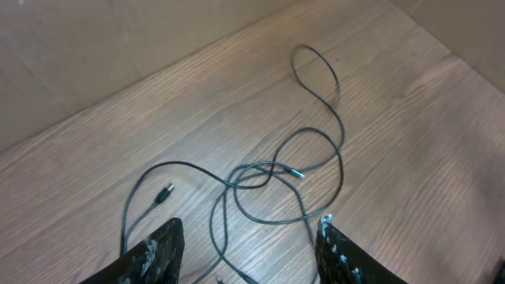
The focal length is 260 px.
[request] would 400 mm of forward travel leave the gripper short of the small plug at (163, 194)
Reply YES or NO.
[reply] NO
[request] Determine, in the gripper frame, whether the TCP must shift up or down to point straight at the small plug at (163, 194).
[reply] Down.
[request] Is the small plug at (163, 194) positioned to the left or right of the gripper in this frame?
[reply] Left.
